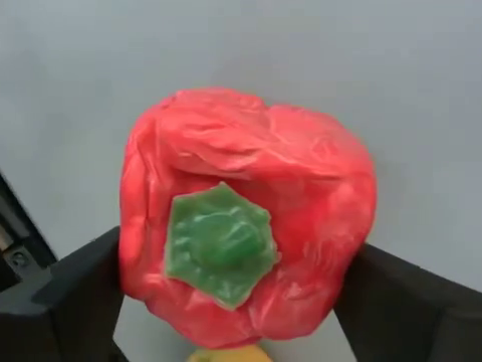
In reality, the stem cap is 28 millimetres wide.
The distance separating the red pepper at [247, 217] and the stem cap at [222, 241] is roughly 8 millimetres.
